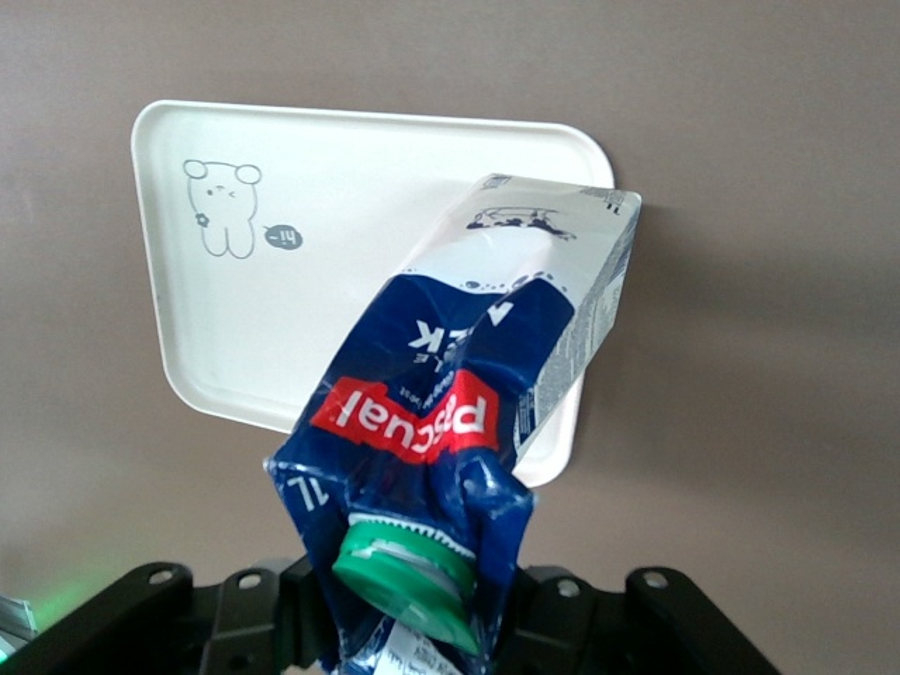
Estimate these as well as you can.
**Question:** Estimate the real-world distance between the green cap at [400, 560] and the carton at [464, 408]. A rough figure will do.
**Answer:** 29 millimeters

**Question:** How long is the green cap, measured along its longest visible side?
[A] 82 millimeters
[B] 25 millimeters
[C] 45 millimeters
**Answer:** [B]

